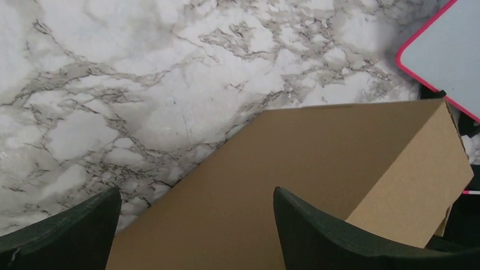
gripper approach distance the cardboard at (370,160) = 2.1cm
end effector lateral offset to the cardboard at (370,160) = Right: 10.2cm
